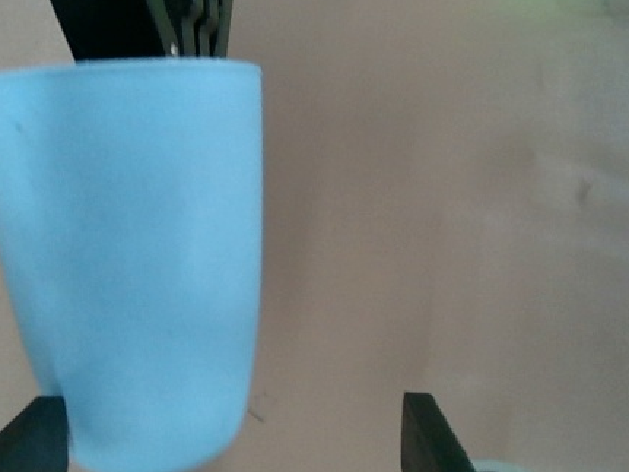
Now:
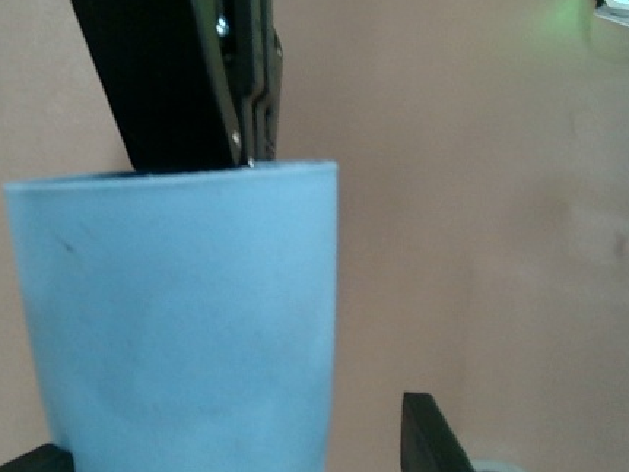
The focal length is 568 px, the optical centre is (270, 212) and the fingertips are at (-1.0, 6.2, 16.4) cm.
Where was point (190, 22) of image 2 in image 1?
out of view
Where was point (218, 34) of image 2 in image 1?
out of view
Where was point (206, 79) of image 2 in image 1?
out of view
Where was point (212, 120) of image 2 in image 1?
[149, 33]
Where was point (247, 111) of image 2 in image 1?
[187, 31]
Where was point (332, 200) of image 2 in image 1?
[254, 97]
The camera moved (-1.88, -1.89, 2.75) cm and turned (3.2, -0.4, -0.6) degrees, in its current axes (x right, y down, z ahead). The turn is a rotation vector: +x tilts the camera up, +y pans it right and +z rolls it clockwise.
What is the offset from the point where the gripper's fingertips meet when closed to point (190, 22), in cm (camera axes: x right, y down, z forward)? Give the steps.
Match in image 1: out of view, so can't triangulate
Estimated depth ≈ 14.6 cm
Right of the camera = (x − centre x) × depth / focal length = (190 − 270) × 14.6 / 568 = -2.1 cm
Down from the camera = (y − centre y) × depth / focal length = (22 − 212) × 14.6 / 568 = -4.9 cm
From the fingertips = (right, down, depth) − fingertips = (-2.1, -4.9, 14.6) − (-1.0, 6.2, 16.4) = (-1.1, -11.1, -1.8) cm
Would the fingertips close on that exact spot? no
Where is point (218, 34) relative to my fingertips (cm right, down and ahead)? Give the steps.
Match in image 1: out of view, so can't triangulate
Estimated depth ≈ 15.8 cm
Right of the camera = (x − centre x) × depth / focal length = (218 − 270) × 15.8 / 568 = -1.4 cm
Down from the camera = (y − centre y) × depth / focal length = (34 − 212) × 15.8 / 568 = -5.0 cm
From the fingertips = (right, down, depth) − fingertips = (-1.4, -5.0, 15.8) − (-1.0, 6.2, 16.4) = (-0.4, -11.2, -0.6) cm
Would the fingertips close on that exact spot? no
